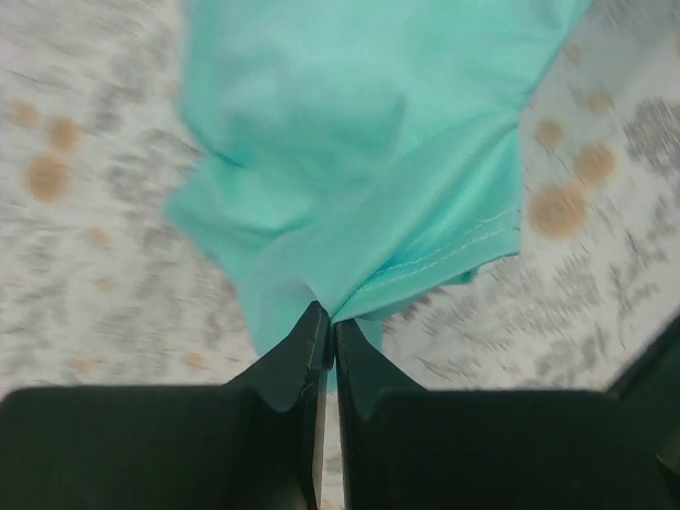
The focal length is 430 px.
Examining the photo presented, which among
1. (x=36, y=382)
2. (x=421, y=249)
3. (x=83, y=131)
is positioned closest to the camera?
(x=421, y=249)

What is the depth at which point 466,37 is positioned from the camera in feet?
0.601

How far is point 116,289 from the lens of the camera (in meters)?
0.358

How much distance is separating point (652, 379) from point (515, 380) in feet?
0.323

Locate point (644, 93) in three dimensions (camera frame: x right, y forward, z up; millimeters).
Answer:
(212, 299, 112)

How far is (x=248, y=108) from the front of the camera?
27.9cm

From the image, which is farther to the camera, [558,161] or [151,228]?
[151,228]

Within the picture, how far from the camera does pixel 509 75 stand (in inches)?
6.62

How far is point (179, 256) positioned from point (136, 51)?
0.540 feet

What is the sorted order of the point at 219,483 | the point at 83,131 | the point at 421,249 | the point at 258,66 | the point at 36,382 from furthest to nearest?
the point at 36,382
the point at 83,131
the point at 258,66
the point at 421,249
the point at 219,483

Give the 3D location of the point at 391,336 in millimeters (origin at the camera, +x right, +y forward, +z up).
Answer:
(40, 337, -64)

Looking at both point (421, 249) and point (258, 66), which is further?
point (258, 66)

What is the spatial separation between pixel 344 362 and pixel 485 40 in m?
0.152

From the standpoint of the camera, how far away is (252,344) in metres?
0.348

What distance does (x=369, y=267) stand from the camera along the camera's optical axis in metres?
0.134

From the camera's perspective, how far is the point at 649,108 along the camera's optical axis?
0.984 feet

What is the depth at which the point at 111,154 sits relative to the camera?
1.135ft

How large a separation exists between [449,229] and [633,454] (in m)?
0.112

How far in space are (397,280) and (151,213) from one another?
28.1 centimetres

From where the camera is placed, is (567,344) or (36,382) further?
(36,382)

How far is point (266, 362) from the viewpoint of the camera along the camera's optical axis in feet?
0.299

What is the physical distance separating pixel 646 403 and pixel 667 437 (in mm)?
30

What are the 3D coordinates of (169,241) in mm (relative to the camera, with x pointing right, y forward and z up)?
(-140, 348, 11)
